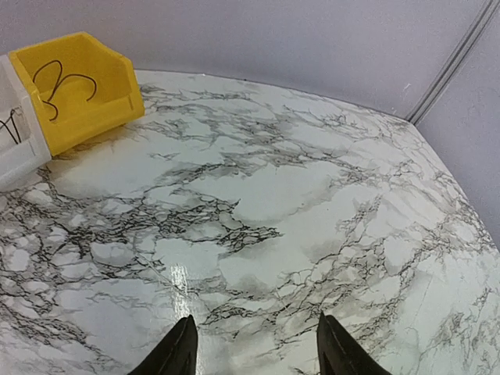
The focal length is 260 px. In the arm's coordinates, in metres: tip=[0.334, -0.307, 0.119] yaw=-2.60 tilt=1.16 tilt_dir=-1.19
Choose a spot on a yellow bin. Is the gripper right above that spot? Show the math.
Yellow bin: pixel (74, 87)
Spot straight below the gripper: (209, 353)
Error right in the image: about -0.240 m
Error up in the image: about 0.298 m
Image right, in the arm's axes = (cos(yaw), sin(yaw)) = (cos(-2.60), sin(-2.60)) = (-0.857, -0.516)
Image up, in the arm's axes = (-sin(yaw), cos(yaw)) = (0.516, -0.857)
Move = error right * image right + error up * image up = -0.240 * (-0.857, -0.516) + 0.298 * (0.516, -0.857) = (0.359, -0.132) m
Goal = tip + move = (0.334, -0.307) + (0.359, -0.132) = (0.693, -0.439) m
Distance to move = sqrt(0.359^2 + (-0.132)^2) = 0.382 m
Lined up (within 0.02 m)? 0.382 >= 0.02, so no
